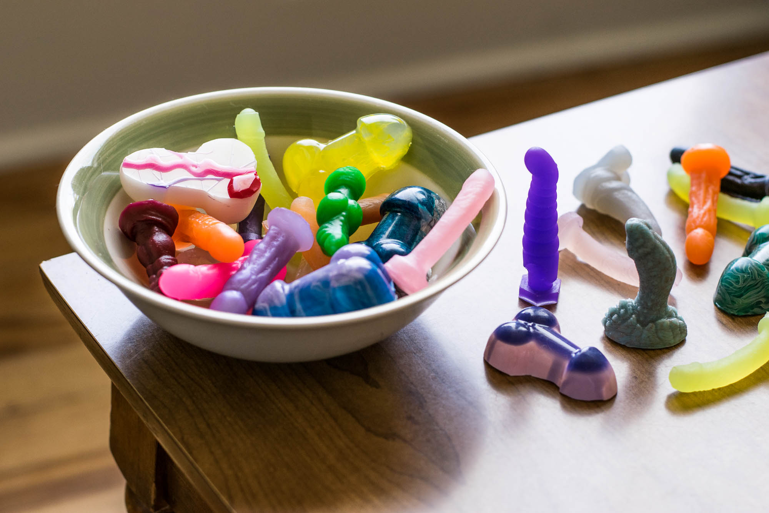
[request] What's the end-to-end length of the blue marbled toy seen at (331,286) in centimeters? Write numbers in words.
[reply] Five centimetres
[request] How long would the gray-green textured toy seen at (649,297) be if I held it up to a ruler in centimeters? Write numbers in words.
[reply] Five centimetres
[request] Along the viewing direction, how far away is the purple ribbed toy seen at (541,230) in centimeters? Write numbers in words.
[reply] Forty-seven centimetres
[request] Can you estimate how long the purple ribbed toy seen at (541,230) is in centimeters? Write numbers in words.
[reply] Six centimetres
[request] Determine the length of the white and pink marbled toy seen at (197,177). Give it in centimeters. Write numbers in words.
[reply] Six centimetres
